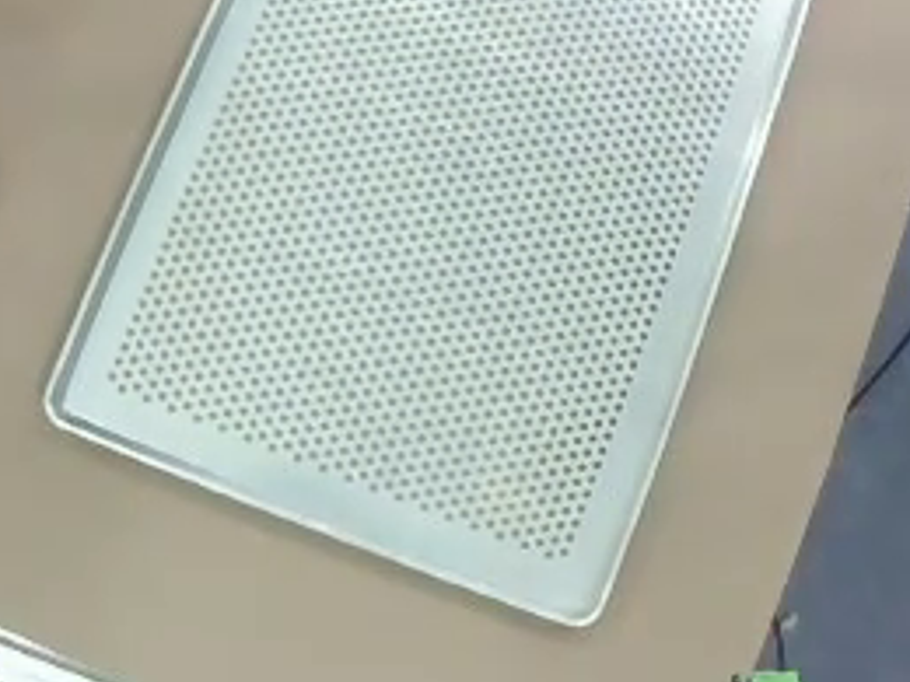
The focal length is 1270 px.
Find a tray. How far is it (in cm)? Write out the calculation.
Position in the image: (456, 183)
Edges: (177, 84), (715, 295)
Size in the image = sqrt((715 - 177)**2 + (295 - 84)**2) = 578 px
Real size ~ 31.0 cm
Depth = focal length * real size / size in the image = 1270 * 31.0 / 578 = 68.1 cm
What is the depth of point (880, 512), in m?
1.60
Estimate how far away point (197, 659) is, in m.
0.63
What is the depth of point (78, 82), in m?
0.66
